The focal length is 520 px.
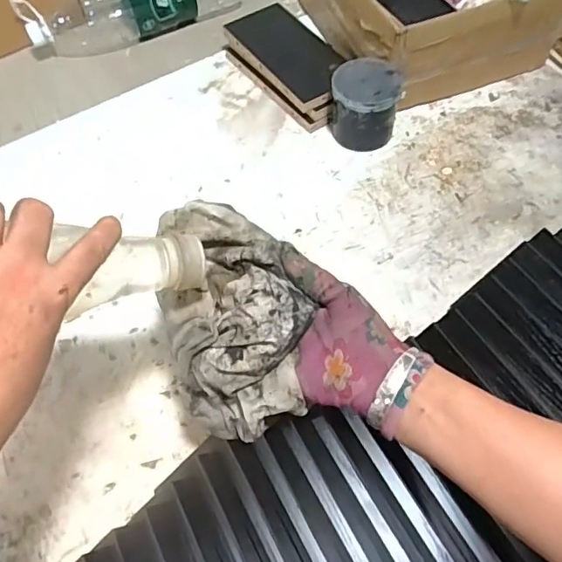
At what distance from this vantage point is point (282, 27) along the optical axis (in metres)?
0.734

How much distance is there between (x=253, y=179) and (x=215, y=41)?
286 mm

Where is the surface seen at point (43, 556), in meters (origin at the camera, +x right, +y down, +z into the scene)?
(-0.200, 0.232, 0.438)

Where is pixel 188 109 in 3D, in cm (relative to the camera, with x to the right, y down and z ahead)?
(-13.1, -24.2, 73.3)

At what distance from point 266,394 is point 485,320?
0.214 metres

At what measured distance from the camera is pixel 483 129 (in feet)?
2.248

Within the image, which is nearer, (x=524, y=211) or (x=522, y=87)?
(x=524, y=211)

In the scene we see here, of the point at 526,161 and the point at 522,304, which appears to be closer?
the point at 522,304

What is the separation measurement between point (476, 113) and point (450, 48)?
0.099 m

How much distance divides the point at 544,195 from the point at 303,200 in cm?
28.5

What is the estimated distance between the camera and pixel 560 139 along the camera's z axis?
0.666 m

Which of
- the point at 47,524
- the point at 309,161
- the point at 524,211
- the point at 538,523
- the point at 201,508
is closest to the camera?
the point at 538,523

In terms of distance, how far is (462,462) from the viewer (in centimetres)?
32.7

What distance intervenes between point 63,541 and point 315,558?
22.4 cm

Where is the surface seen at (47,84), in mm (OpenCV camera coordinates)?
(-353, -297, 785)

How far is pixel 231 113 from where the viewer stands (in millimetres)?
728

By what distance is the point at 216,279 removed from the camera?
0.399 metres

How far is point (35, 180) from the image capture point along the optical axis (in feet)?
2.208

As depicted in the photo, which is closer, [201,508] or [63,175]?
[201,508]

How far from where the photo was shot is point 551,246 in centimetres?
49.4

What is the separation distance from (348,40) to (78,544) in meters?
0.685

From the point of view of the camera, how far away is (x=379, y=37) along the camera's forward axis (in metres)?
0.644

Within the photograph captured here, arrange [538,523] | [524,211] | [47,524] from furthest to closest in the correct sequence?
[524,211] > [47,524] > [538,523]
